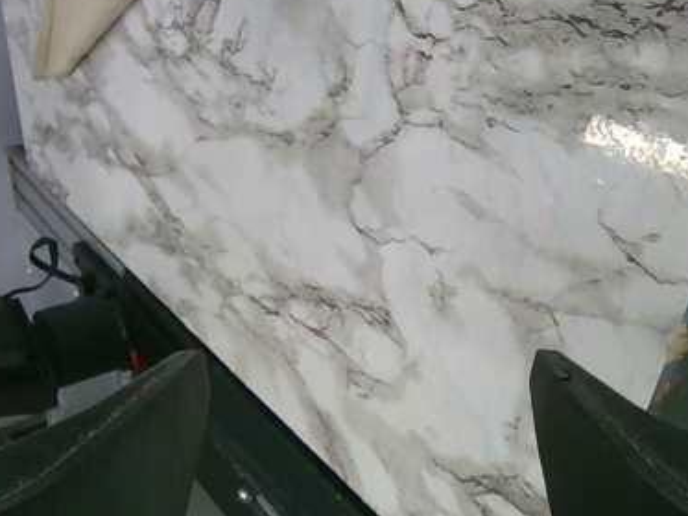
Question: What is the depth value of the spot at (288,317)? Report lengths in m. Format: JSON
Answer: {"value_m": 0.383}

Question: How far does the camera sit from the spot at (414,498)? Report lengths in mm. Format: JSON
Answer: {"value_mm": 332}

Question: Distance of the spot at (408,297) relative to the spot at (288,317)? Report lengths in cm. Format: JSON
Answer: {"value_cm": 10.3}

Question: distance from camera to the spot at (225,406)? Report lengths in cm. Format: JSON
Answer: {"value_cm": 48.4}

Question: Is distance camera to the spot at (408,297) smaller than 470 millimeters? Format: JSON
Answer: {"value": true}

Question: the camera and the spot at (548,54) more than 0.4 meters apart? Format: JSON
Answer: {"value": false}

